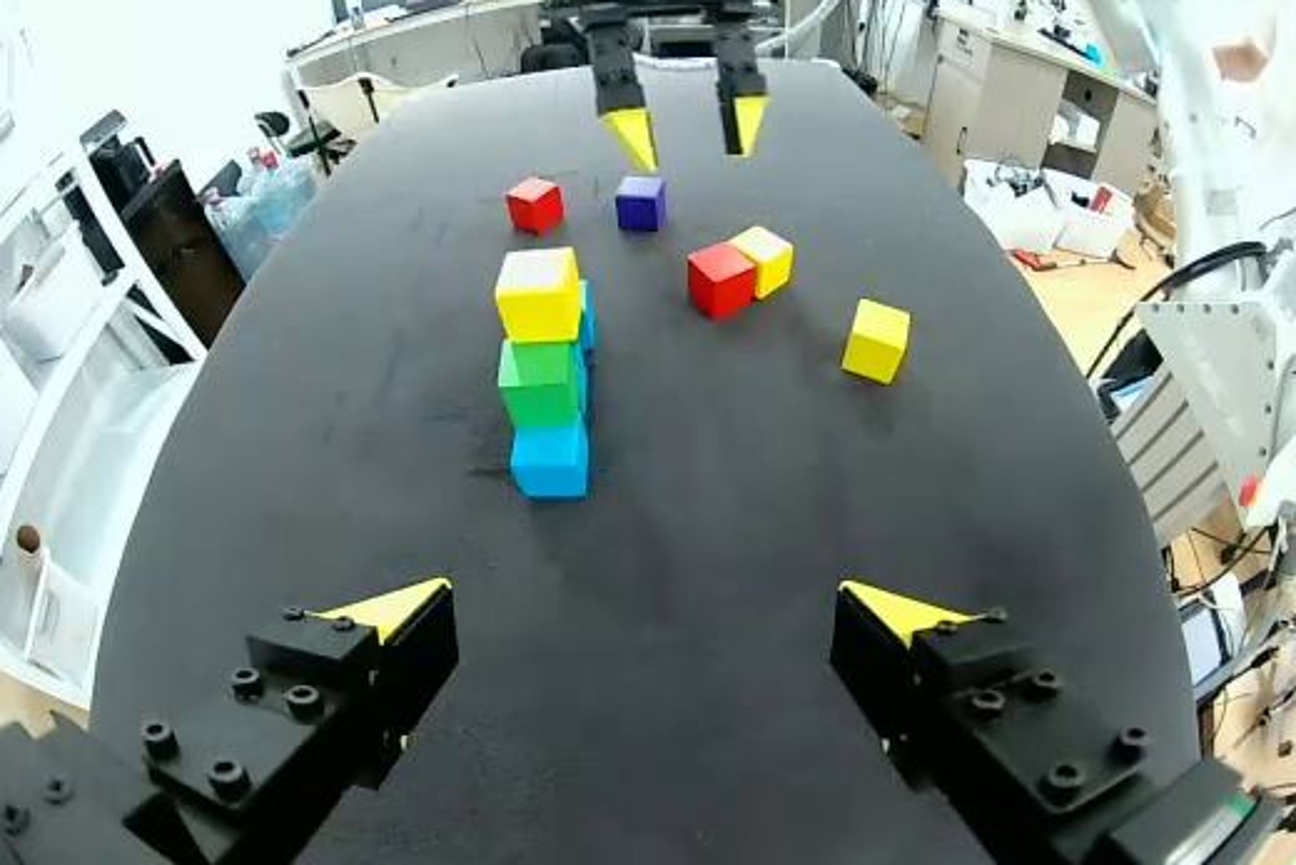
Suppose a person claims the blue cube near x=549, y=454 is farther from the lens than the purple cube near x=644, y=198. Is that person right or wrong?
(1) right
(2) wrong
2
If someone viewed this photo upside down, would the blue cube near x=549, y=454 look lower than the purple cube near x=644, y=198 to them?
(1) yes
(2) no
2
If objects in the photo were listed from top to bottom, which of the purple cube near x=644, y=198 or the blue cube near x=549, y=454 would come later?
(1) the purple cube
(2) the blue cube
2
